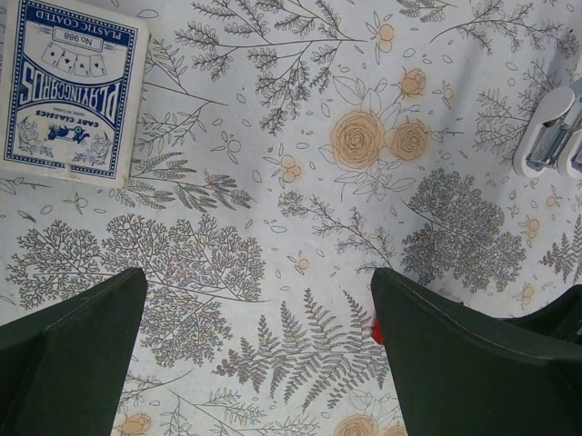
Looking at this photo, what's the depth of the spot at <56, 126> (centimeters)?
About 19.5 cm.
which one closer to camera, the spot at <456, 384> or the spot at <278, 30>?
The spot at <456, 384>.
How far do you reckon the spot at <56, 126> is from the spot at <514, 258> (centimeters)?
About 34.8 cm.
Check if the spot at <400, 356> is closer to camera than the stapler @ <575, 127>. True or false?
True.
distance from camera to the flowered cloth @ <279, 227> (centimeters)?
About 26.5 cm.
How far does the spot at <2, 125> lie from the point of view of this shot (centimeters)?
About 18.7 cm.
Depth reading at the spot at <75, 128> (centimeters)?
About 19.8 cm.
